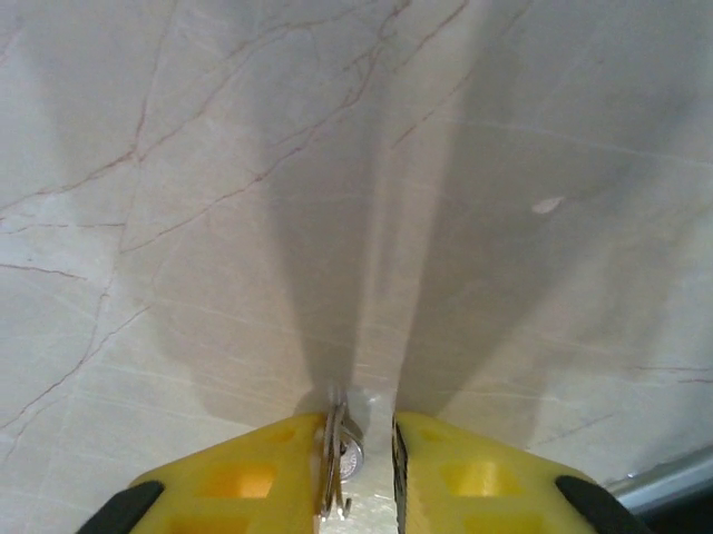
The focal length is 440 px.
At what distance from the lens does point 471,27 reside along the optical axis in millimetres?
62

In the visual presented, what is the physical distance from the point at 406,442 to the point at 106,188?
0.230 ft

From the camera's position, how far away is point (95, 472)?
0.111 m

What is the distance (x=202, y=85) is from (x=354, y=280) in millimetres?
42

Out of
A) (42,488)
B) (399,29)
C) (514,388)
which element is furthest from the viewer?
(42,488)

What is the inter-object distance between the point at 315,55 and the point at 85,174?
47 millimetres

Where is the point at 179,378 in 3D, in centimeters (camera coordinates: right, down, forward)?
(-3.7, 2.4, 9.5)

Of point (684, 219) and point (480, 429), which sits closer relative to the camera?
point (684, 219)

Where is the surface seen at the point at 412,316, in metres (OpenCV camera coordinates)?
(0.012, 0.009, 0.082)

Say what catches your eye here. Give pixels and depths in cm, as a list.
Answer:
- key (337,454): 9.2 cm

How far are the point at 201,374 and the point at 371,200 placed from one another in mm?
53

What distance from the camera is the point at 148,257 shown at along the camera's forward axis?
0.084 meters

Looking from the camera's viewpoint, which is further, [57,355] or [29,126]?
[57,355]

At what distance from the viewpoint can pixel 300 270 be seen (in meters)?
0.081

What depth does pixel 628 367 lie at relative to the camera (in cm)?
8.2

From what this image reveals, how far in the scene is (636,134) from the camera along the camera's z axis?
6.6 centimetres

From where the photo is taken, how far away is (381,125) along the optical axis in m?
0.069

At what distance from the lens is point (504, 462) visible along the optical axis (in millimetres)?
69
